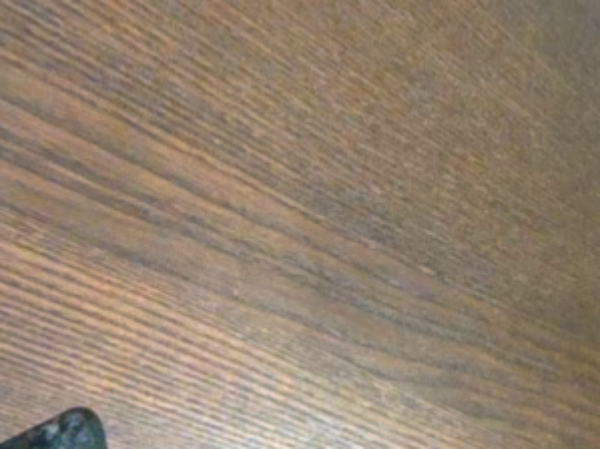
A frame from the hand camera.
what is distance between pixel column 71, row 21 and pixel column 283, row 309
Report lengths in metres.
0.088 m

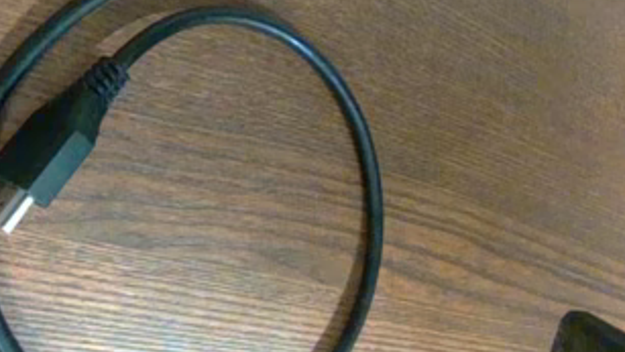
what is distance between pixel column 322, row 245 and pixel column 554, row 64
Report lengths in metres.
0.155 m

